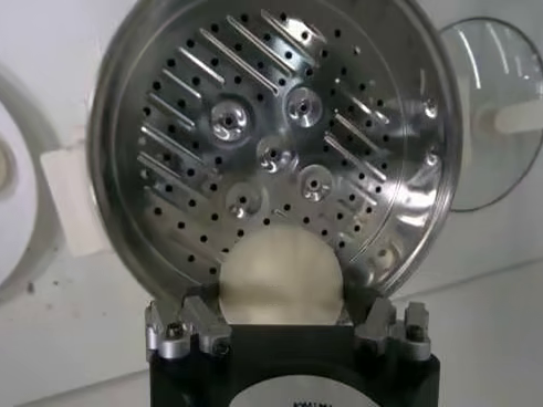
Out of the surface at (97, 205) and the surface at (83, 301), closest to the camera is the surface at (97, 205).
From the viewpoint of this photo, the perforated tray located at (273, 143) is 0.345 metres away.
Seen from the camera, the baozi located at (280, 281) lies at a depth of 0.230 metres.
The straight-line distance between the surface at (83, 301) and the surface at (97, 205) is 0.271 metres.
